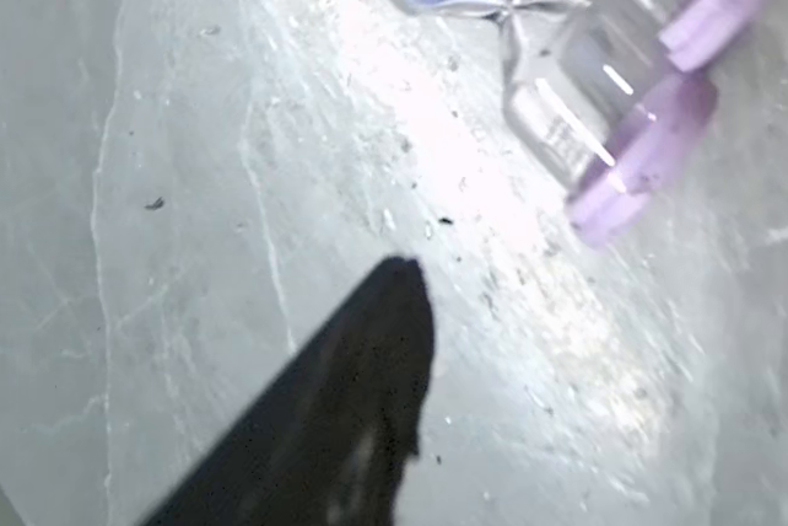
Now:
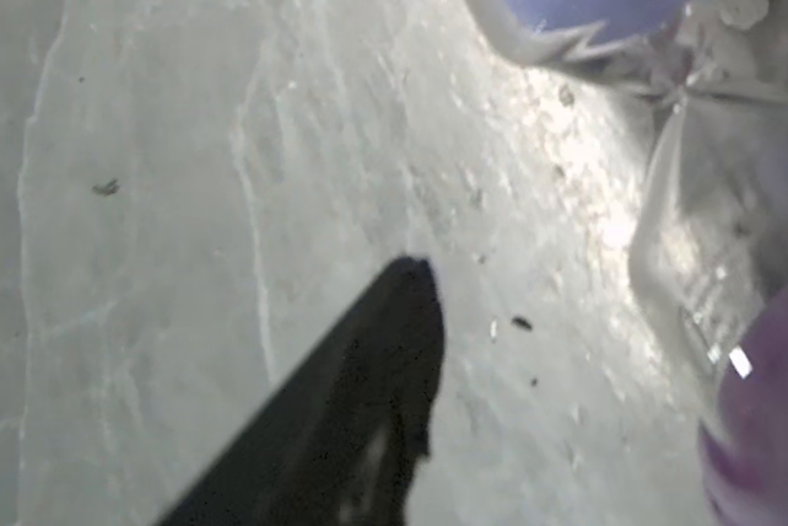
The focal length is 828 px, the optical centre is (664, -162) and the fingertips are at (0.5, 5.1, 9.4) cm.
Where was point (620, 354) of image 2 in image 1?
[510, 223]
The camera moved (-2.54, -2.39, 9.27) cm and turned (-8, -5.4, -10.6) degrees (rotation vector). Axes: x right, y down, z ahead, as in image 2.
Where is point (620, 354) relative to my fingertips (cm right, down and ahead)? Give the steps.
Same point in image 1: (510, 223)
Lens distortion: small
Corrected for the turn = (510, 223) rotated by (8, 5.4, 10.6) degrees = (542, 61)
Parallax in y = 61 - 354 = -293 px
Pixels from centre = 61 - (-162) = 223 px
Depth = (focal length × move down - pixels from centre × move ahead) / parallax = (828 × (-2.39) - 223 × 9.27) / (-293) = (-1978.92 - 2067.21) / (-293) = -4046.13 / (-293) = 13.8 cm
Right of the camera ≈ -0.8 cm
Down from the camera ≈ 8.0 cm
Offset = (right, down, depth) - fingertips = (-0.8, 8.0, 13.8) - (0.5, 5.1, 9.4) = (-1.3, 2.9, 4.4) cm
Between the fingers? no
